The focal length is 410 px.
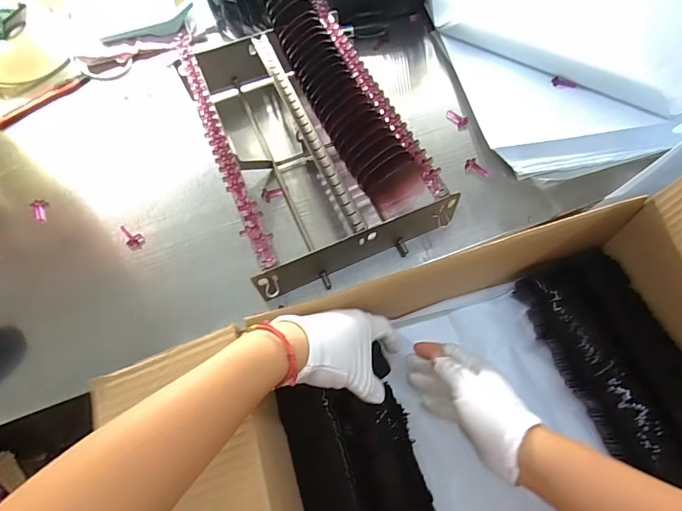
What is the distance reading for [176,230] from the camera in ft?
1.502

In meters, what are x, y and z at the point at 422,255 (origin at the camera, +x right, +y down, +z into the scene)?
(0.087, 0.000, 0.431)

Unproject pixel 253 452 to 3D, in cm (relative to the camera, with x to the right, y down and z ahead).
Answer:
(-6.4, 14.6, 31.2)

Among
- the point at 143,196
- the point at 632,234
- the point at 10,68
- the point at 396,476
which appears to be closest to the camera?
the point at 396,476

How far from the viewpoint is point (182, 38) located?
1.987ft

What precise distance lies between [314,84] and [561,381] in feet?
1.342

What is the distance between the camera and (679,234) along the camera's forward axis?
1.211ft

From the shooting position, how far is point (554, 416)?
0.422 meters

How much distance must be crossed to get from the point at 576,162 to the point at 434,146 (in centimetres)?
16.3

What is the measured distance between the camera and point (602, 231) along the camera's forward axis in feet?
1.401

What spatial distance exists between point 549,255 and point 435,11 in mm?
386

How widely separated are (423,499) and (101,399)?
0.957ft

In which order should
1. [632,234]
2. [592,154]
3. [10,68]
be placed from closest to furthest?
[632,234], [592,154], [10,68]

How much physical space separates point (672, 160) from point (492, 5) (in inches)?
16.78

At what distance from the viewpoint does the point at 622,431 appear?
0.382 metres

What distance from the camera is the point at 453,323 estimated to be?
0.474m

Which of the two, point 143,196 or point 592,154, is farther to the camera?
point 143,196

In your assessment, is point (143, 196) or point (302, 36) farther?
point (143, 196)

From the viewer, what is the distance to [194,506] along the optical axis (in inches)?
12.11

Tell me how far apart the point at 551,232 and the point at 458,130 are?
17.4cm

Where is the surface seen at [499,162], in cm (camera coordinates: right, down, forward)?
(18.5, -10.8, 47.1)

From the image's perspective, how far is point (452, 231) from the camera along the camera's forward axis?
447 millimetres
